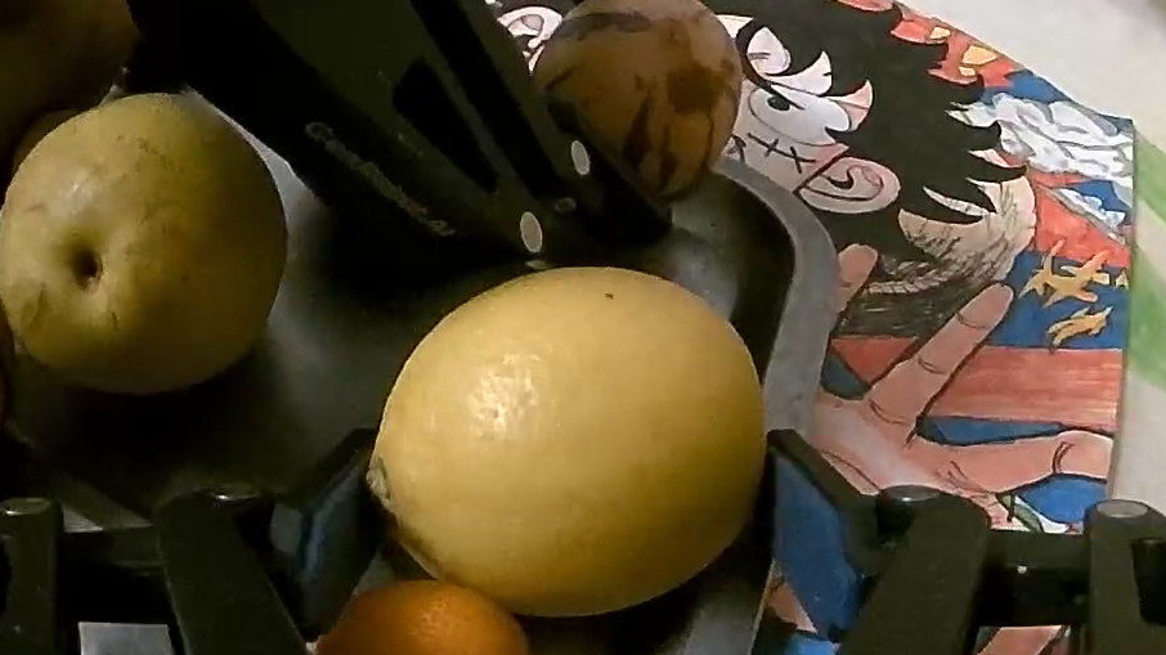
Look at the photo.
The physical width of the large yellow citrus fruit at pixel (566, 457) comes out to six centimetres.
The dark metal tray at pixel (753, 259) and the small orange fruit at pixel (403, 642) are fourteen centimetres apart.
